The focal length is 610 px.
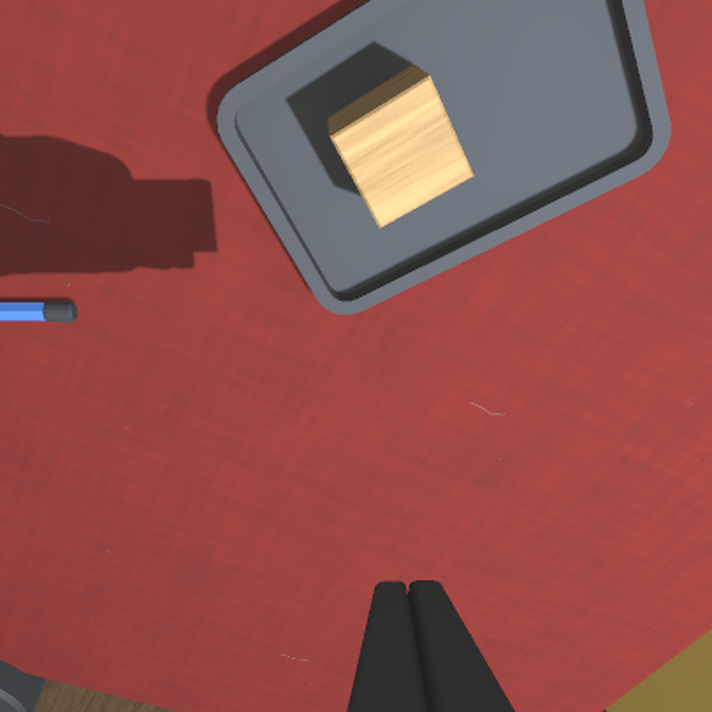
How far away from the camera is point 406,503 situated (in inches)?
13.27

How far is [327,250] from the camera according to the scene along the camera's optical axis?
257 mm

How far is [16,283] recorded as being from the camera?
25.7 centimetres

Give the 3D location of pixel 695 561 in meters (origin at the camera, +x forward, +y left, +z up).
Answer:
(0.374, -0.198, -0.122)

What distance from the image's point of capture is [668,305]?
0.935 ft

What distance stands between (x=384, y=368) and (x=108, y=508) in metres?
0.173

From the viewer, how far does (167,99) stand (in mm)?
226

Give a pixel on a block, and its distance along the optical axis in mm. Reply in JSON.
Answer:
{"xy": [399, 145], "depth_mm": 203}

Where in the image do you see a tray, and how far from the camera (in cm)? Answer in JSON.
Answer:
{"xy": [503, 76], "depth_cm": 22.9}

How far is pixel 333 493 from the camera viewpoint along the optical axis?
0.330 meters

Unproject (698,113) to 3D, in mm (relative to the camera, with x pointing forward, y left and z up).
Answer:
(244, -127, 90)

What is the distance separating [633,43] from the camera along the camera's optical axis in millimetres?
219

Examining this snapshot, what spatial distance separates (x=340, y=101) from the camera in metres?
0.228
